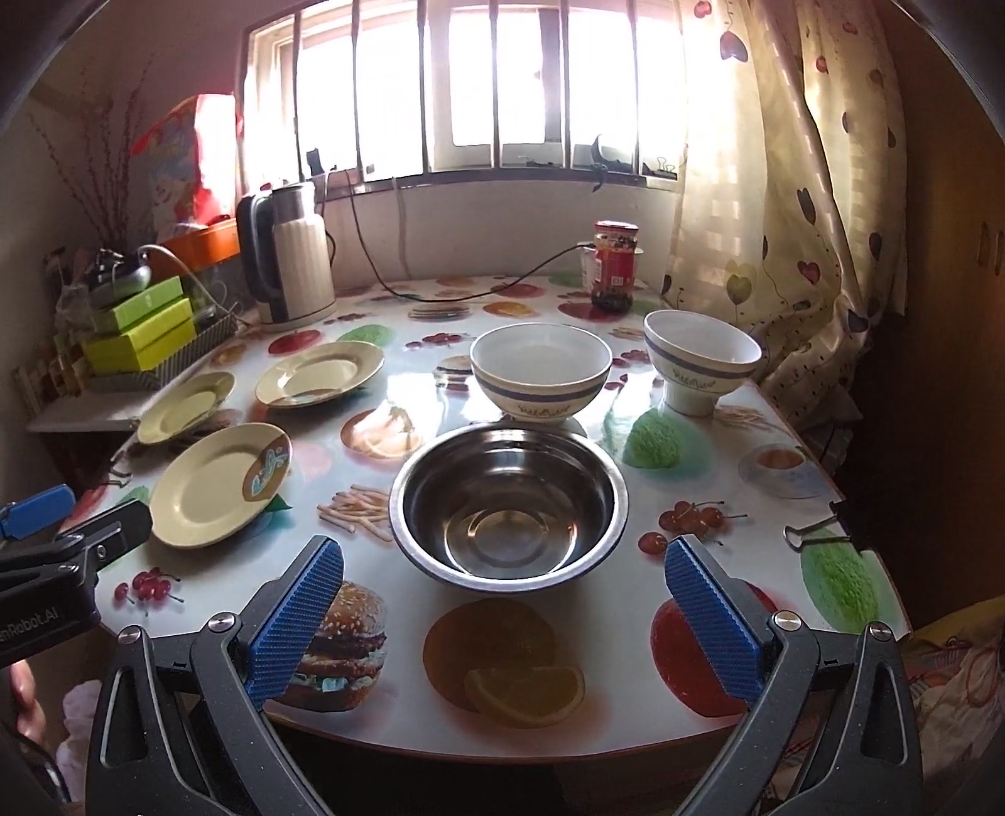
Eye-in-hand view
(1) Where along the depth axis is the steel bowl seen at (494, 508), counting from the camera?
Solution: Approx. 9.6 inches.
(2) Give me the width of the steel bowl seen at (494, 508), please.
Solution: Approx. 5.0 inches.
(3) Give me the range from the camera to the wide white bowl seen at (703, 358).
Solution: Approx. 10.4 inches.
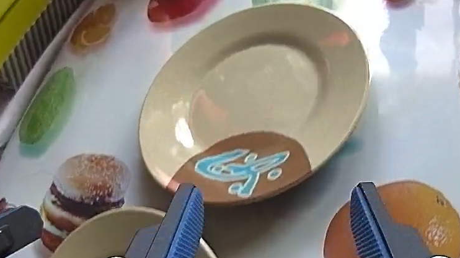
(4) Where along the depth axis is the beige plate seen at (261, 96), counting from the camera?
Solution: Approx. 9.1 inches.
(5) Give me the width of the beige plate seen at (261, 96), please.
Solution: Approx. 5.7 inches.
